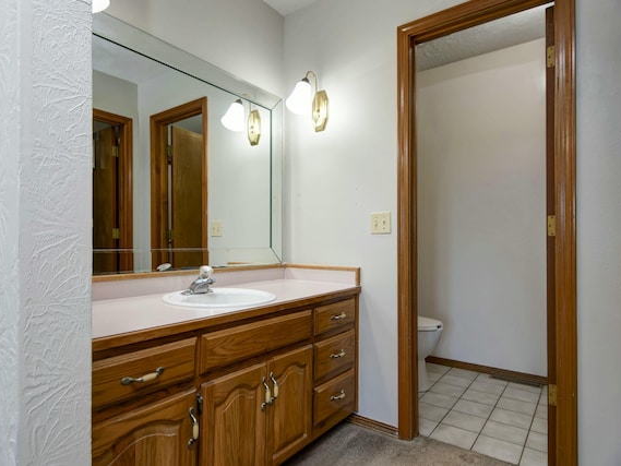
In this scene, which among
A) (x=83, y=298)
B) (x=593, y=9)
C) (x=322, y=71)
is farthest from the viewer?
(x=322, y=71)

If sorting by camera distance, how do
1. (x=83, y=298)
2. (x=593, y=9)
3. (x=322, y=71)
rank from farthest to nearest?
(x=322, y=71), (x=593, y=9), (x=83, y=298)

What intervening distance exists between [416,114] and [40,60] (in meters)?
1.69

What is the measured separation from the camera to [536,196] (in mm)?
2632

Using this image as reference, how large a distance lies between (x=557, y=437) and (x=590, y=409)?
170 millimetres

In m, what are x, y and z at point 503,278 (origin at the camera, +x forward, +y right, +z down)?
(2.75, 1.44, 0.34)

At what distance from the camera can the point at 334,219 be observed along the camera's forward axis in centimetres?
211

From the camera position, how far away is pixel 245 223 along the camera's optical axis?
214 cm

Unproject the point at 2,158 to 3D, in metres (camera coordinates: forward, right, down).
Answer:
(0.57, -0.49, -0.12)

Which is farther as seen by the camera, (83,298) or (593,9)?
(593,9)

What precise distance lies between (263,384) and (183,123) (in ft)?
4.19

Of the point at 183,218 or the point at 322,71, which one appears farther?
the point at 322,71

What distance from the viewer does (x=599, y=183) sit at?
1.47m

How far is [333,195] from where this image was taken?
2.12 m

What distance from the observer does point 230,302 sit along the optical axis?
1729mm

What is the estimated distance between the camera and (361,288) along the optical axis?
2.00 metres

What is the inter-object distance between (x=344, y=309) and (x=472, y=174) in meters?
1.73

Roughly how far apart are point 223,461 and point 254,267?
105 centimetres

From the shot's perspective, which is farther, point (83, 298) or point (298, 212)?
point (298, 212)

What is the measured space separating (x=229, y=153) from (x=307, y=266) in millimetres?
802

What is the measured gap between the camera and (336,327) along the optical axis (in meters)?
1.83

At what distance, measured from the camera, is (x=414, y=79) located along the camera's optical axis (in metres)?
1.88

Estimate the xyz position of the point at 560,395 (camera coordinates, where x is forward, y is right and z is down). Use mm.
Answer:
(1483, 1001, 652)
